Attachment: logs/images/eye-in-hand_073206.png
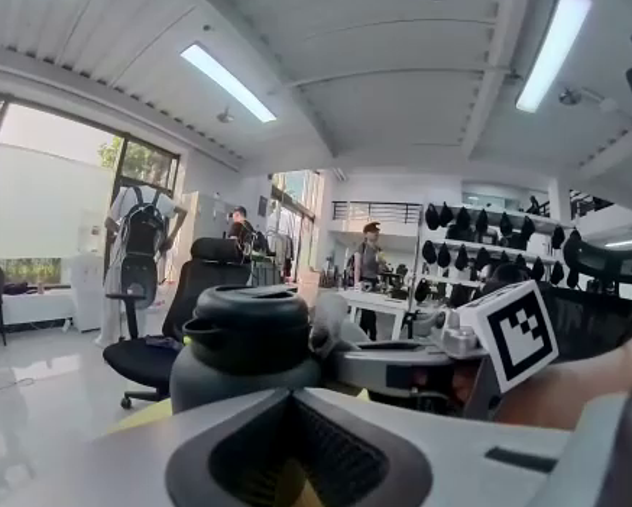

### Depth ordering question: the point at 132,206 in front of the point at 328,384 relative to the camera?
no

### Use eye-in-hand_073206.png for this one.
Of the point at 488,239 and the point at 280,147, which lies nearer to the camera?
the point at 488,239

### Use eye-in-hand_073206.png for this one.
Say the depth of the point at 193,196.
2.94 metres

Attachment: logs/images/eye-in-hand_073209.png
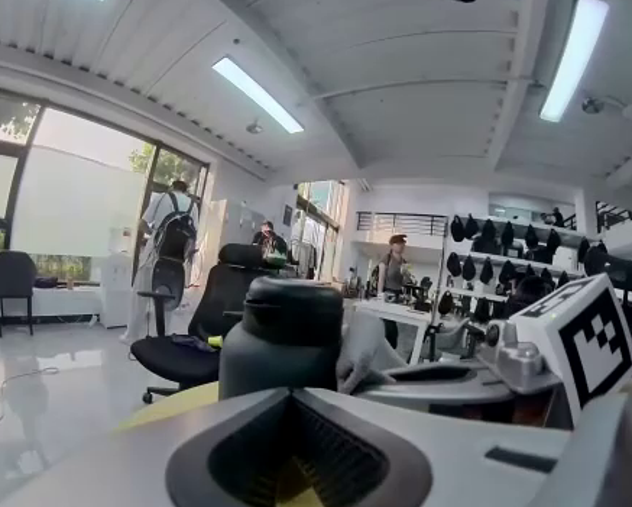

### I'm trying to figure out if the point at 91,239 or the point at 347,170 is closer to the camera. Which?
the point at 91,239

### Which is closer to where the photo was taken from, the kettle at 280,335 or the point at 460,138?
the kettle at 280,335

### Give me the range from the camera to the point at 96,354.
1.24 metres

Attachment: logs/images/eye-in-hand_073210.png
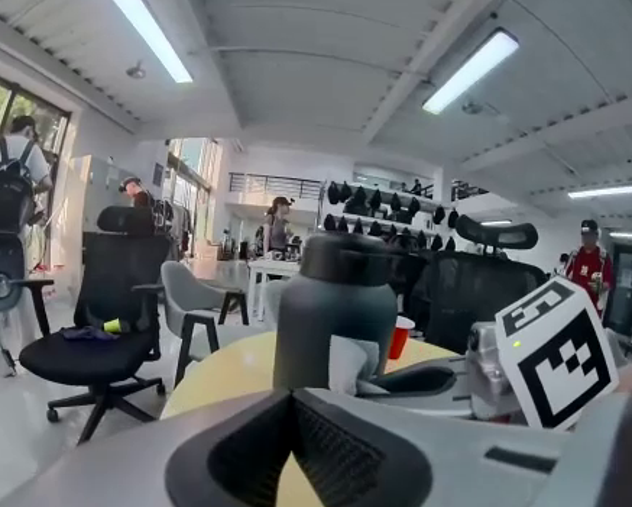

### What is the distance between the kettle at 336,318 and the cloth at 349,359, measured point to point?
0.04 metres

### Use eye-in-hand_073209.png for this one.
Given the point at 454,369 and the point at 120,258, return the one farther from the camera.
the point at 120,258

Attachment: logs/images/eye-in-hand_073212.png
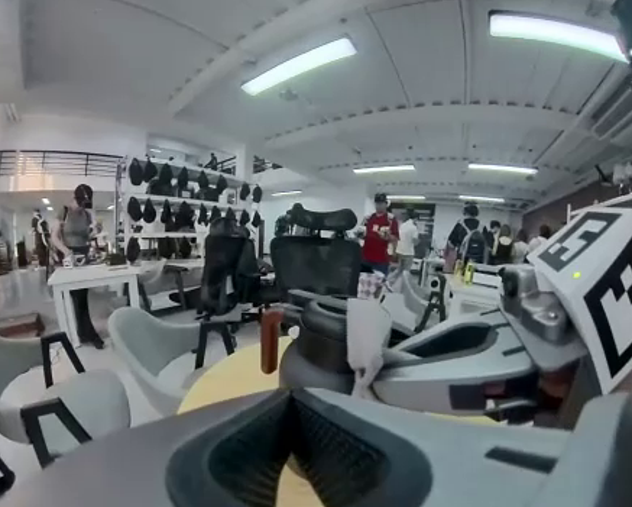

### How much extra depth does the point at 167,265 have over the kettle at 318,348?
1.46 metres

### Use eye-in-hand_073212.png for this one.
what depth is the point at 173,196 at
2.40 metres

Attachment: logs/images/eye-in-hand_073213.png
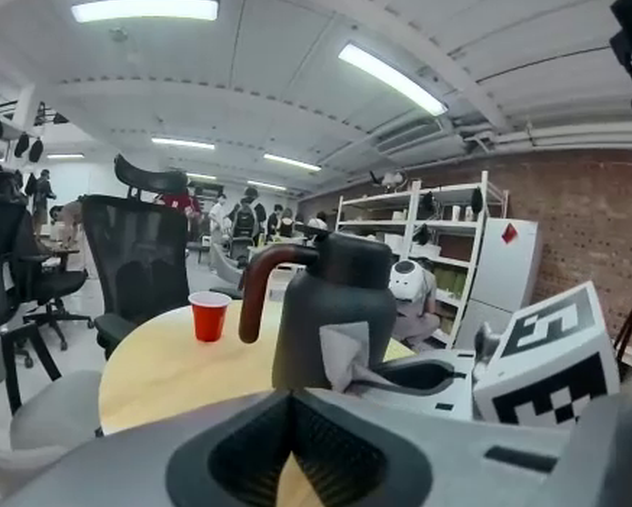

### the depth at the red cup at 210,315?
0.33 metres

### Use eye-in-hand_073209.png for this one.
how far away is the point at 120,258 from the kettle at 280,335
2.81 metres

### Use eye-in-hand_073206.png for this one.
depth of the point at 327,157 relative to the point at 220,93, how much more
1.33 metres

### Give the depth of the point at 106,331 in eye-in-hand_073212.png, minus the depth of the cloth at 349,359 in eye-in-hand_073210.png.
1.45 metres

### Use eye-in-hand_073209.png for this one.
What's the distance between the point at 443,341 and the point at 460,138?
2.53 metres

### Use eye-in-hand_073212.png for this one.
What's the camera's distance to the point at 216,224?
1.65 metres

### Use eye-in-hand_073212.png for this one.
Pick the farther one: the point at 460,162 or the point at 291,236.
the point at 460,162

